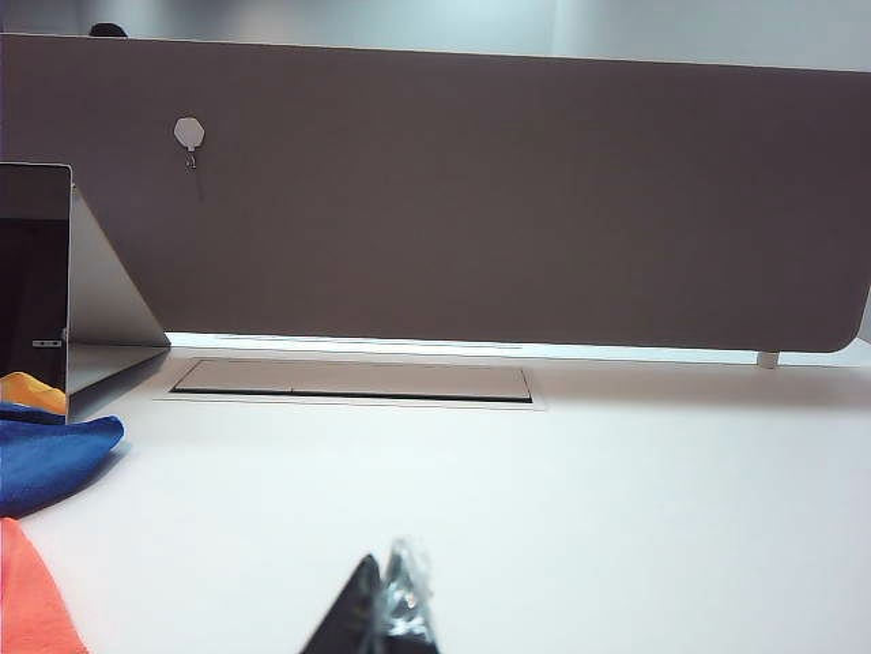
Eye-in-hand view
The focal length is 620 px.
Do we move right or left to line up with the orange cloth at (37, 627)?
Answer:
left
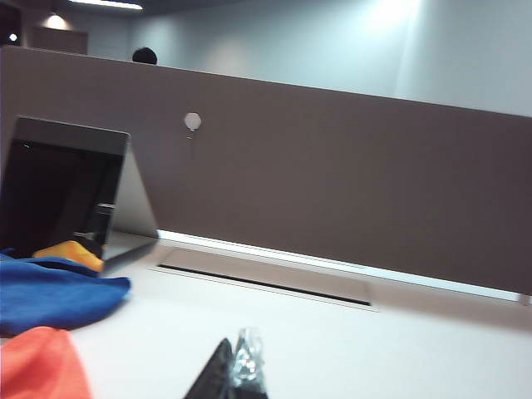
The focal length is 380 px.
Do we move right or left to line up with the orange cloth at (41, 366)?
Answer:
left
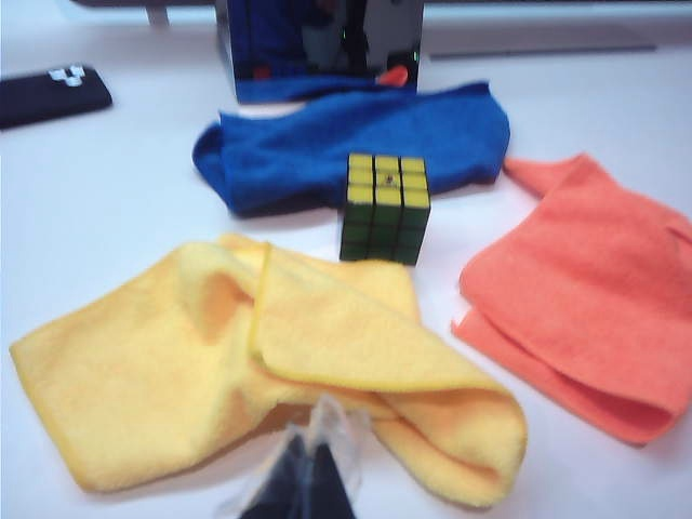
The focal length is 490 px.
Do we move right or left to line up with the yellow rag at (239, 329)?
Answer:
left
